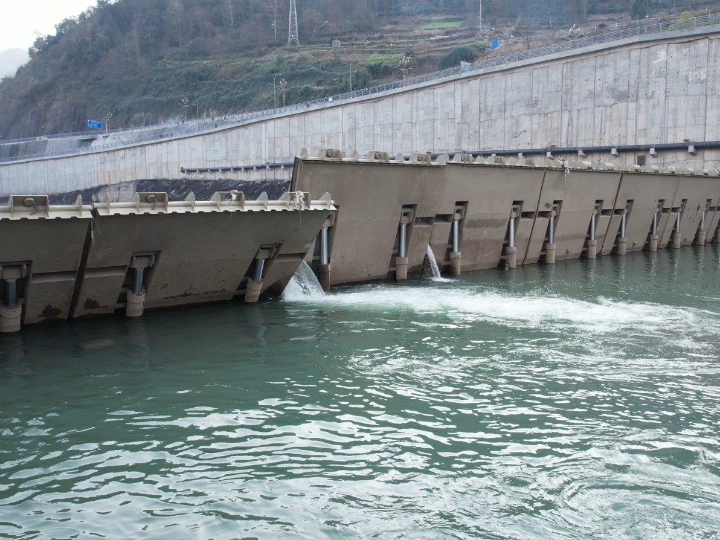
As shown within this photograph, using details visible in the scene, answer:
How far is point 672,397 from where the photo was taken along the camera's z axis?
871 centimetres

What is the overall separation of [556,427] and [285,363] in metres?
4.35

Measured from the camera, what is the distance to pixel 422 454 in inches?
274

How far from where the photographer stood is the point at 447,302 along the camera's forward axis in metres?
15.8

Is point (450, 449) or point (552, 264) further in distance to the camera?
point (552, 264)

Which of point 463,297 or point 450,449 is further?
point 463,297

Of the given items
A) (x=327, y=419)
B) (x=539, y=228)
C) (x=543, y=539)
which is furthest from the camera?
(x=539, y=228)

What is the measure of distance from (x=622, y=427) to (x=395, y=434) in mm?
2461

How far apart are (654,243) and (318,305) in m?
19.1

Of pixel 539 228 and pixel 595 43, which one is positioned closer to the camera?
pixel 539 228

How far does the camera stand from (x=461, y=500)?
19.6ft

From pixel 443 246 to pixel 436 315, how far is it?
20.9ft

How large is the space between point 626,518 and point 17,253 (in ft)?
34.0

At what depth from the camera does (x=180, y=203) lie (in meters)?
13.1

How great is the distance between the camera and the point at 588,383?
9346 millimetres

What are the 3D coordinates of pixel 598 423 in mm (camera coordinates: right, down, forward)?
(2632, 1686, 7792)

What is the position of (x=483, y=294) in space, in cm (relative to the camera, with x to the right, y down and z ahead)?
(297, 59, 1704)

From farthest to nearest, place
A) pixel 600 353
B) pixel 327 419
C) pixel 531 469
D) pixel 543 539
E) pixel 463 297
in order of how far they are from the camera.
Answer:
pixel 463 297, pixel 600 353, pixel 327 419, pixel 531 469, pixel 543 539

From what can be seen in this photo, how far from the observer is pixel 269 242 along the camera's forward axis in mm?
14869

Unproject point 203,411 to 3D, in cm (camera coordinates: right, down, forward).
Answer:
(-182, 164, 835)

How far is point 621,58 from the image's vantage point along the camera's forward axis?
46266 mm

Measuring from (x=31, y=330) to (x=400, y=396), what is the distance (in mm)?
7591

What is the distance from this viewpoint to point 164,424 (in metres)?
7.88
